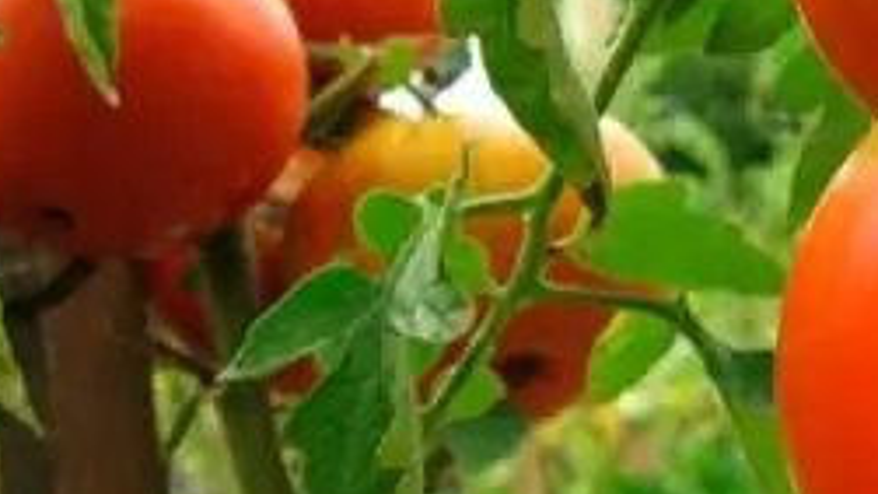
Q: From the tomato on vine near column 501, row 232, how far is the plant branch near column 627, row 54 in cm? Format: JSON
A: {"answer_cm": 21.9}
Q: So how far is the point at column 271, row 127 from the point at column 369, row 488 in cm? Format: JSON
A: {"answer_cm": 20.2}
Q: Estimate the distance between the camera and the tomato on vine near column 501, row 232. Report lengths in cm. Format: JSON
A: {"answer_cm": 89.5}
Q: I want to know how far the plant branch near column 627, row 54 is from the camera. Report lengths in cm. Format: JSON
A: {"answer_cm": 68.3}
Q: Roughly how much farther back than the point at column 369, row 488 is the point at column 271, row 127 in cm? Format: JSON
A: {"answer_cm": 18.3}
